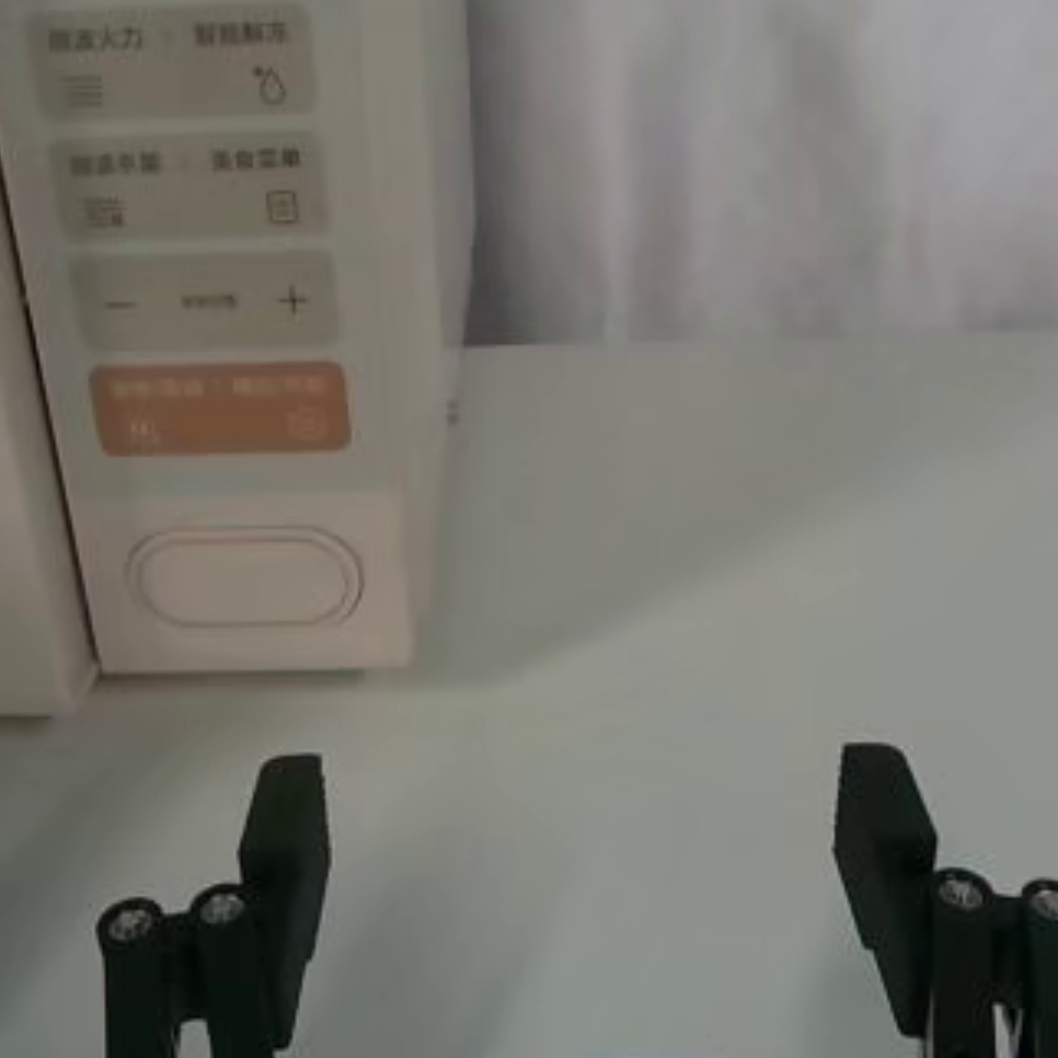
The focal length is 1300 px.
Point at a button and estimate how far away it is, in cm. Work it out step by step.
Position in the image: (251, 579)
Opposite edges: (136, 578), (359, 578)
Size in the image = 359 - 136 = 223 px
True size ≈ 5.4 cm
Depth = focal length · true size / size in the image = 1300 · 5.4 / 223 = 31.5 cm
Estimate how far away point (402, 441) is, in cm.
30.0
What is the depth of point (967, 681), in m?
0.337
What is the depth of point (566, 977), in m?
0.260
